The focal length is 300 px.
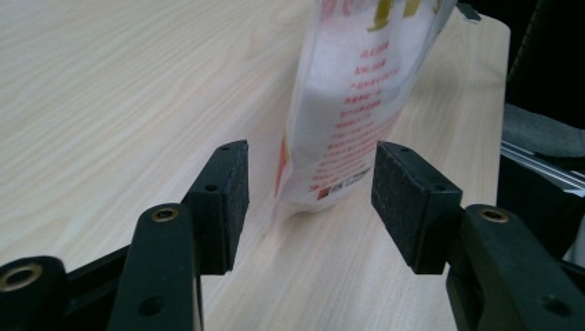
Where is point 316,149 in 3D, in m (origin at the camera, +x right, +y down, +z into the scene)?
(0.011, -0.008, 0.141)

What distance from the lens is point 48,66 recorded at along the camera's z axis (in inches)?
9.86

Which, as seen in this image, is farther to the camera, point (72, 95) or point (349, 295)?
point (72, 95)

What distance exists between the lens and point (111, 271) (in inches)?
2.60

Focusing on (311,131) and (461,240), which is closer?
(461,240)

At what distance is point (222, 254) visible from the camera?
0.08 meters

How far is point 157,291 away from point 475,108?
32.1 centimetres

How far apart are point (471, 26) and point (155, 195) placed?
1.447ft

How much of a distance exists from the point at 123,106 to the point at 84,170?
0.205 ft

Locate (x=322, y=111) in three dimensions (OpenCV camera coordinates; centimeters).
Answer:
(1.2, -2.3, 12.6)

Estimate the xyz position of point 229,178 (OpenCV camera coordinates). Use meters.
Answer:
(-0.018, 0.004, 0.084)

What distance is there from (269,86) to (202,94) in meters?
0.06

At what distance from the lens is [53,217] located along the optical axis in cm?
17.3

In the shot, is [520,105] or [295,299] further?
[520,105]

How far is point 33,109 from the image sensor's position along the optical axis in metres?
0.22

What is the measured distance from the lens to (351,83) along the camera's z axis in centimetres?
12.1

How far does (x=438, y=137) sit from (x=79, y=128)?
282mm

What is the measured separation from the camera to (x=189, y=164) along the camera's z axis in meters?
0.21

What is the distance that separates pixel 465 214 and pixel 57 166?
0.23 meters

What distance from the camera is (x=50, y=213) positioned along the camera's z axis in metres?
0.17

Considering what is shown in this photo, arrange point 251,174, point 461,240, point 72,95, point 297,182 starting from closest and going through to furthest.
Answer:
point 461,240, point 297,182, point 251,174, point 72,95

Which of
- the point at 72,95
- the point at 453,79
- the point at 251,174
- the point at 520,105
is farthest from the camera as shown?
the point at 520,105

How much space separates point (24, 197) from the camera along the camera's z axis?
0.583ft
